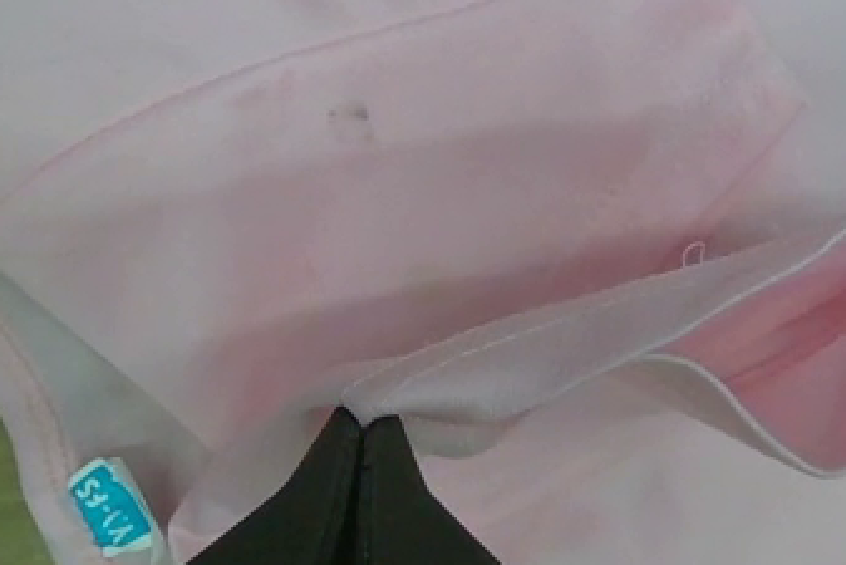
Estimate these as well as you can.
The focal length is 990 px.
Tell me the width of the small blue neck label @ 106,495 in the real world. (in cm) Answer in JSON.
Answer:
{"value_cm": 1.4}
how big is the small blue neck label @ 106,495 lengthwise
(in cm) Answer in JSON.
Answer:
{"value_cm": 2.3}
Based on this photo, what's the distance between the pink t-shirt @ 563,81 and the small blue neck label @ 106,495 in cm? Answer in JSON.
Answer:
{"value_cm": 14.3}
